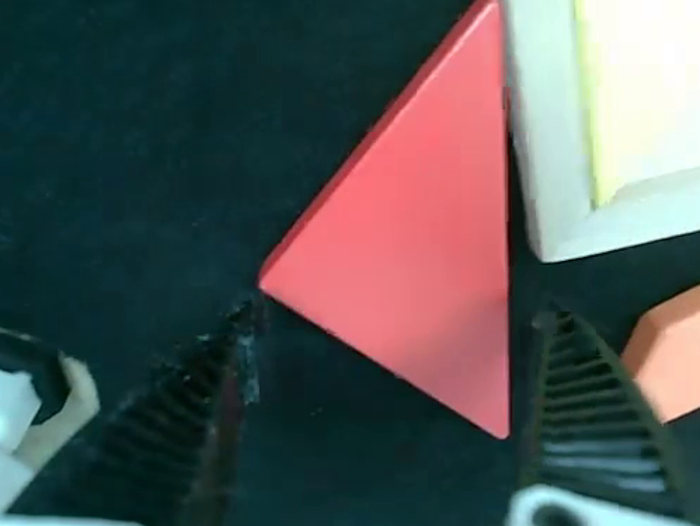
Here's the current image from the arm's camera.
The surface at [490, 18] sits 11 cm from the camera.
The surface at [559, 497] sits 8 cm from the camera.
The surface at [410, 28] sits 11 cm from the camera.
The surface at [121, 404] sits 10 cm from the camera.
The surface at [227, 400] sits 11 cm from the camera.
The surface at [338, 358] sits 14 cm from the camera.
